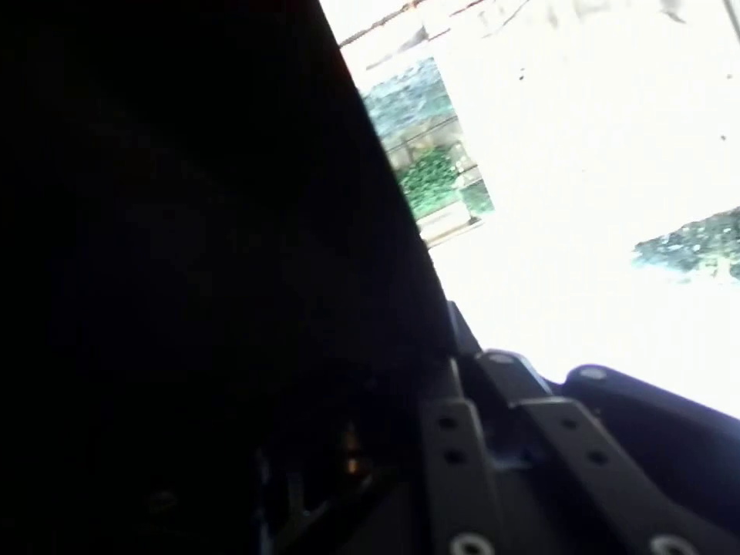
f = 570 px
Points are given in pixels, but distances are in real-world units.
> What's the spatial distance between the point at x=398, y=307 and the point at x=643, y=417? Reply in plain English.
My estimate is 2.5 in.
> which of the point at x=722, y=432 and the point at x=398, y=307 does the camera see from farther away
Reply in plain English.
That's the point at x=398, y=307.
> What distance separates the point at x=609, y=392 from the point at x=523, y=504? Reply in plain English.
It's about 1.6 in.
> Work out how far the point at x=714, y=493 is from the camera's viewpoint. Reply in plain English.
Close to 4.1 in.
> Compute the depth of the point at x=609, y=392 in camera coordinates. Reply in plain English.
Approximately 4.7 in.
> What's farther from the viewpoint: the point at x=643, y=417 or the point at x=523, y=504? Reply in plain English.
Probably the point at x=643, y=417.
